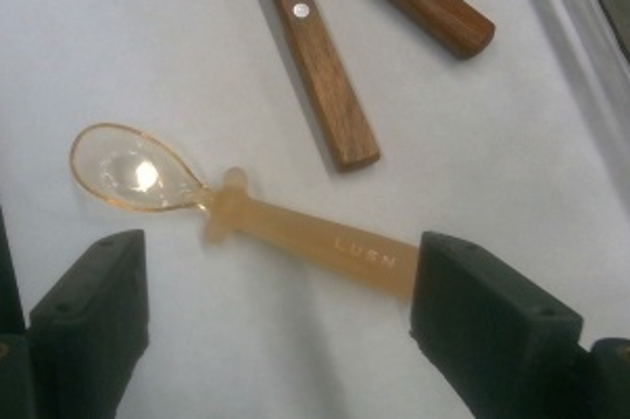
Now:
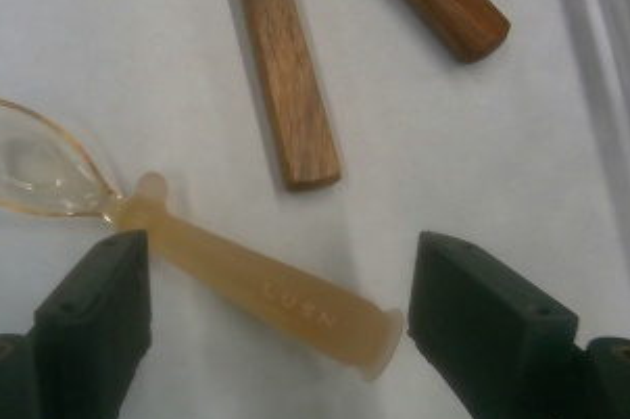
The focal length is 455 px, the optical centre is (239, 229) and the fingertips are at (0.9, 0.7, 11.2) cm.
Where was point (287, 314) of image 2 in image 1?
[356, 261]
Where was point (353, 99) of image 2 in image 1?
[379, 96]
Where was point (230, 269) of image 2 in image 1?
[306, 233]
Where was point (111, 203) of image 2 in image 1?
[203, 195]
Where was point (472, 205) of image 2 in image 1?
[487, 169]
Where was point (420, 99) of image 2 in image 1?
[432, 90]
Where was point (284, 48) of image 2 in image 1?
[324, 64]
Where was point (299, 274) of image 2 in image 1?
[359, 231]
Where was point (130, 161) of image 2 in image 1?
[212, 162]
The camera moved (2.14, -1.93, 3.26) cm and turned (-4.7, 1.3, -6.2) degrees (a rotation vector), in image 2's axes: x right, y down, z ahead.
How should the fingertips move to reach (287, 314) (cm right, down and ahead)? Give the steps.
Same point in image 1: (356, 261)
Lens distortion: small
Corrected for the turn = (356, 261) rotated by (4.7, -1.3, 6.2) degrees = (343, 235)
Disparity in y = 235 − 314 = -79 px
Pixels from centre = 235 − 229 = 6 px
Depth = (focal length × move down − pixels from centre × move ahead) ÷ disparity = (455 × (-1.93) − 6 × 3.26) ÷ (-79) = (-878.15 − 19.56) ÷ (-79) = -897.71 ÷ (-79) = 11.4 cm
Right of the camera = (x − centre x) × depth ÷ focal length = (287 − 239) × 11.4 ÷ 455 = 1.2 cm
Down from the camera = (y − centre y) × depth ÷ focal length = (314 − 229) × 11.4 ÷ 455 = 2.1 cm
Offset = (right, down, depth) − fingertips = (1.2, 2.1, 11.4) − (0.9, 0.7, 11.2) = (0.3, 1.4, 0.2) cm
Would the fingertips close on that exact spot? maybe
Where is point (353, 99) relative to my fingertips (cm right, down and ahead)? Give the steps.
Same point in image 1: (379, 96)
Lens distortion: small
Corrected for the turn = (379, 96) rotated by (4.7, -1.3, 6.2) degrees = (387, 71)
Disparity in x = 387 − 353 = 34 px
Pixels from centre = 387 − 239 = 148 px
Depth = (focal length × move right − pixels from centre × move ahead) ÷ disparity = (455 × 2.14 − 148 × 3.26) ÷ 34 = (973.7 − 482.48) ÷ 34 = 491.22 ÷ 34 = 14.4 cm
Right of the camera = (x − centre x) × depth ÷ focal length = (353 − 239) × 14.4 ÷ 455 = 3.6 cm
Down from the camera = (y − centre y) × depth ÷ focal length = (99 − 229) × 14.4 ÷ 455 = -4.1 cm
Offset = (right, down, depth) − fingertips = (3.6, -4.1, 14.4) − (0.9, 0.7, 11.2) = (2.7, -4.8, 3.2) cm
Would the fingertips close on that exact spot? no
